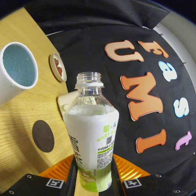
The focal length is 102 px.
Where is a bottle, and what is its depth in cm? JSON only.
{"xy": [92, 133], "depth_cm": 8.5}
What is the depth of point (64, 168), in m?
0.100
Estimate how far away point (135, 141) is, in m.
0.562
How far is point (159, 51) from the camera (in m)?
0.562
